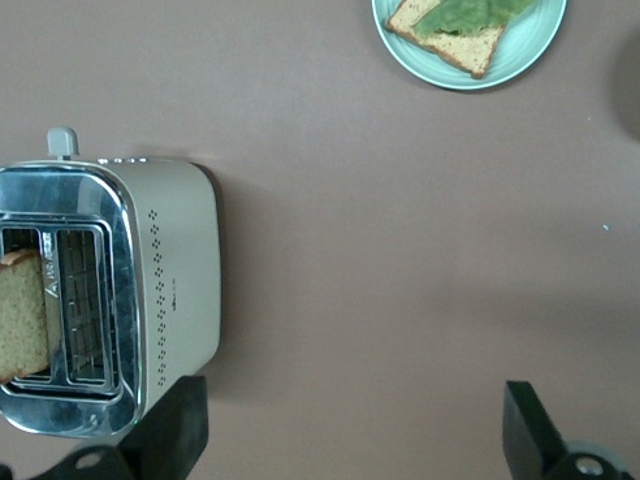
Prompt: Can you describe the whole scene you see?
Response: I'm looking down at a plain greyish-brown surface with a silver and white toaster on the left, with a slice of bread in one slot. At the top is a turquoise plate holding bread and a green leaf. Two dark gripper fingers reach in from the bottom edge.

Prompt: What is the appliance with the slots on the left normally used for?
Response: It is normally used for browning slices of bread with heat.

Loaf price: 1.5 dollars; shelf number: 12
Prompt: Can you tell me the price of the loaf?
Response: The loaf costs 1.5 dollars.

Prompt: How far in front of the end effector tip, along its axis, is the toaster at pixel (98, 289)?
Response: About 269 millimetres.

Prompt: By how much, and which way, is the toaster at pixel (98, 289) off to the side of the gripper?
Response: 242 millimetres to the left.

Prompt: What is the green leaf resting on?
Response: A slice of bread

